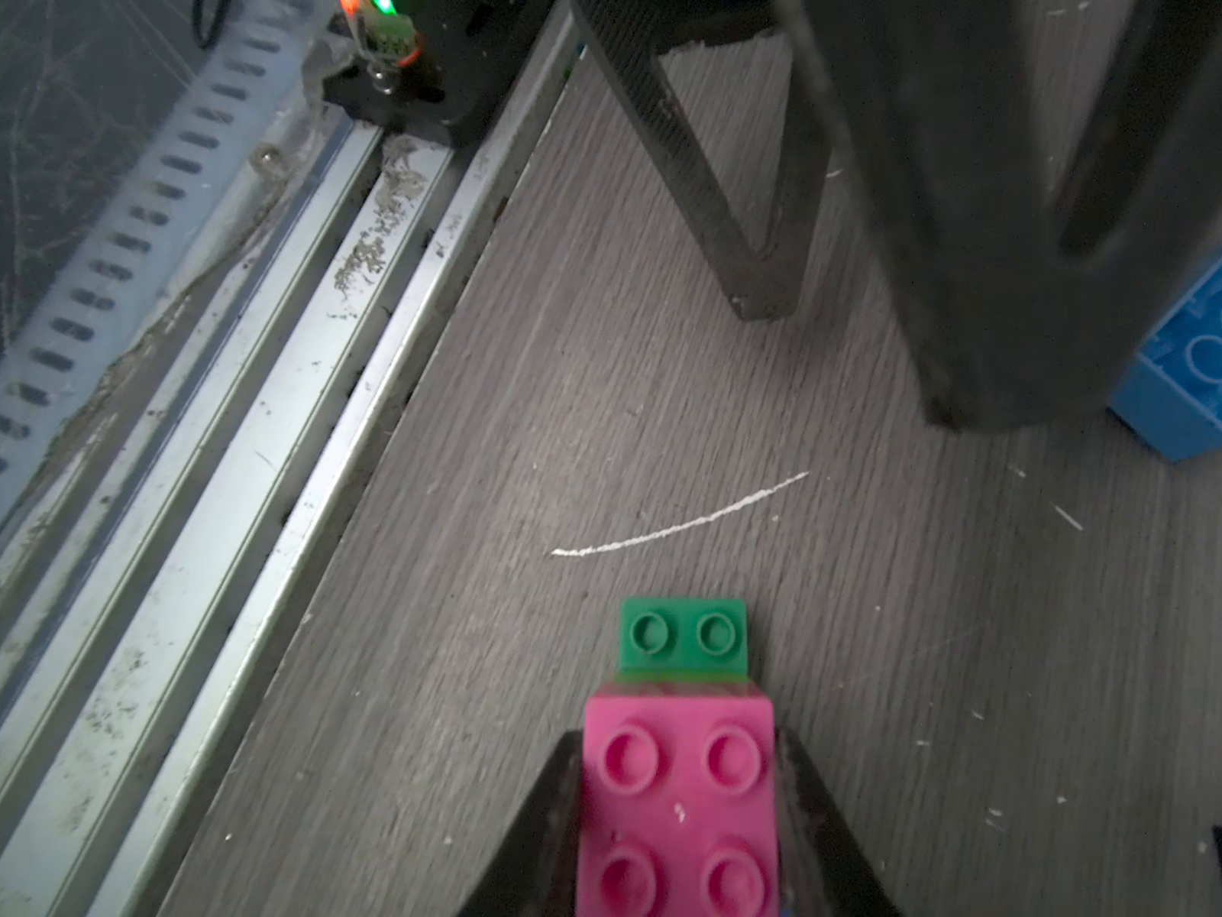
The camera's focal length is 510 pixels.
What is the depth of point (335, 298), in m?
0.18
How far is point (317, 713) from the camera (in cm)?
14.5
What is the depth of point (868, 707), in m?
0.14
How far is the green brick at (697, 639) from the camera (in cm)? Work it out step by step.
Real span ≈ 3.1 cm
Edge pixels: (619, 639), (747, 640)
Span in the image = √((747 − 619)² + (640 − 639)²) = 128 px
Depth = focal length × real span / span in the image = 510 × 3.1 / 128 = 12.4 cm
